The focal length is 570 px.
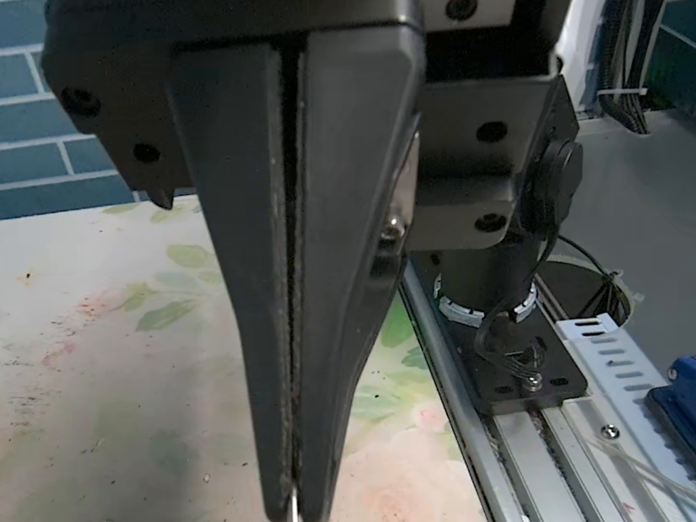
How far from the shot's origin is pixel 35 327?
1.426 feet

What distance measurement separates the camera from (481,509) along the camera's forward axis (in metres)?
0.293

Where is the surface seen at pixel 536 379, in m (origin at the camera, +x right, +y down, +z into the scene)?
(0.116, 0.072, 0.356)

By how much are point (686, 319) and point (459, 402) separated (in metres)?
0.181

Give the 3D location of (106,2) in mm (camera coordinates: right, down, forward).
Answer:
(-40, -38, 100)

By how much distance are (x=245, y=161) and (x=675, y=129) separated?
70.3 centimetres

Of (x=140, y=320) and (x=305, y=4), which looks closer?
(x=305, y=4)

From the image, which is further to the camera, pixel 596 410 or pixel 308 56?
pixel 596 410

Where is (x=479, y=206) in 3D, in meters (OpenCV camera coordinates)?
(0.029, -0.010, 0.135)

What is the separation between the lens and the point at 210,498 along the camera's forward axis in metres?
0.299

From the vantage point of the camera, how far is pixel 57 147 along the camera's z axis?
24.57 inches

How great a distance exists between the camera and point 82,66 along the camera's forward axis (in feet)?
0.322

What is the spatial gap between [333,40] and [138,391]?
0.331 metres

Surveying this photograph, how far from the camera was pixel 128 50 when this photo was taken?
96 millimetres

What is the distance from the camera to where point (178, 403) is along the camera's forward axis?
36.2cm

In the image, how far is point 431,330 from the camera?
41.3cm

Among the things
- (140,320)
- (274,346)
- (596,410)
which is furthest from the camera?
(140,320)

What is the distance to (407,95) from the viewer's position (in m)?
0.095

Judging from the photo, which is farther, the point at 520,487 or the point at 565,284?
the point at 565,284

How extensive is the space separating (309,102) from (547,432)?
0.996 feet

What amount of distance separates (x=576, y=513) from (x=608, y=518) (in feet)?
0.050

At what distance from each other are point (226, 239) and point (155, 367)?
335 mm

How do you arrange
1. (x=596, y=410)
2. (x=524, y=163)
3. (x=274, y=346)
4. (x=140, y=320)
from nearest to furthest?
1. (x=274, y=346)
2. (x=524, y=163)
3. (x=596, y=410)
4. (x=140, y=320)
